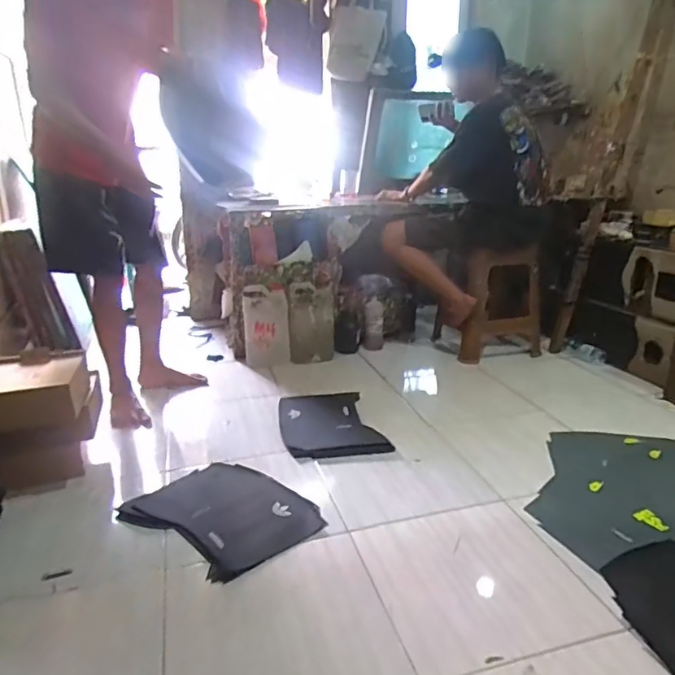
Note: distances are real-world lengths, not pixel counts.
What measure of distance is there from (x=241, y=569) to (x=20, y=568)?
42.2 cm

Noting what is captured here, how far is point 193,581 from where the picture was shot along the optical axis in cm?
103.3

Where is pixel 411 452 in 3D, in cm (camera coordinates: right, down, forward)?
(20.4, 31.8, 149.3)

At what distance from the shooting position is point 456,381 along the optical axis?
2089 millimetres

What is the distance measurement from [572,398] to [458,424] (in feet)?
1.839

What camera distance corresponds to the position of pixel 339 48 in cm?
232.6

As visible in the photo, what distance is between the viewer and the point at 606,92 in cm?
242.9

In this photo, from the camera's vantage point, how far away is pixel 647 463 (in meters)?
1.407

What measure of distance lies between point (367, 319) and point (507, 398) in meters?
0.633

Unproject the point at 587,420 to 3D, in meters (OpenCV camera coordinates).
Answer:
(0.866, 0.289, 1.869)

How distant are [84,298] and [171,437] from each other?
881mm

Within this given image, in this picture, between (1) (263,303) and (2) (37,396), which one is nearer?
(2) (37,396)

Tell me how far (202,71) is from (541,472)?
73.23 inches

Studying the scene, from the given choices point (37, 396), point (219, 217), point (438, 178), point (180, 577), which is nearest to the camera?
point (180, 577)

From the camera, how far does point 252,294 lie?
6.800ft

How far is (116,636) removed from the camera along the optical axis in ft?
2.986

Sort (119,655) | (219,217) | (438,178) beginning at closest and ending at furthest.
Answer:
(119,655) < (438,178) < (219,217)

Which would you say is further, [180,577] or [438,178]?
[438,178]

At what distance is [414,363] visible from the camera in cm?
235.8

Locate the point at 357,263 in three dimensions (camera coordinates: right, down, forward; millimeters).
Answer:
(86, -318, 2332)

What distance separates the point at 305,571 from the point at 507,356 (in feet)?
4.383

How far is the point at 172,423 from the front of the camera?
5.621 ft

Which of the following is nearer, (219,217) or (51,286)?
(51,286)
